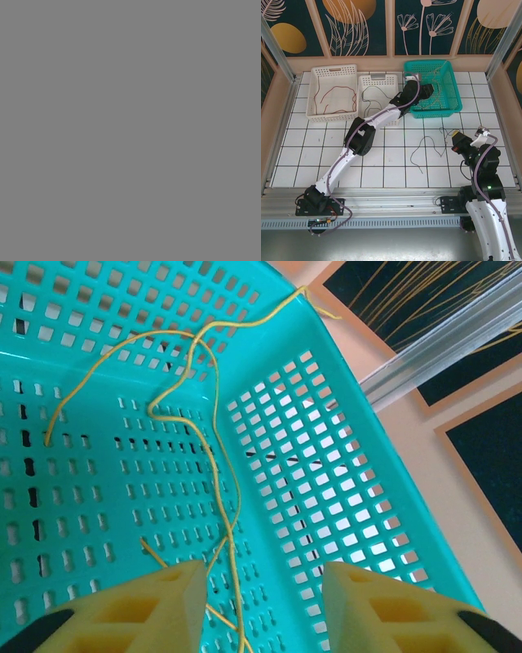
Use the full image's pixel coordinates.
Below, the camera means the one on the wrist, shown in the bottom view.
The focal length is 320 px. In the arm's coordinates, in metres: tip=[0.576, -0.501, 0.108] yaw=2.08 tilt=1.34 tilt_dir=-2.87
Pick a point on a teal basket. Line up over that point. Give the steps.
Teal basket: pixel (326, 473)
Spot straight below the gripper: (119, 639)
Offset right in the image: about 0.086 m
Offset up in the image: about 0.108 m
Image right, in the arm's axes = (cos(yaw), sin(yaw)) = (cos(2.08), sin(2.08)) = (-0.487, 0.873)
Image up, in the arm's axes = (-sin(yaw), cos(yaw)) = (-0.873, -0.487)
Move = offset right * image right + offset up * image up = 0.086 * (-0.487, 0.873) + 0.108 * (-0.873, -0.487) = (-0.136, 0.022) m
Goal = tip + move = (0.576, -0.501) + (-0.136, 0.022) = (0.440, -0.479) m
Distance to move = sqrt((-0.136)^2 + 0.022^2) = 0.138 m
Already lined up (within 0.02 m)? 0.138 >= 0.02, so no
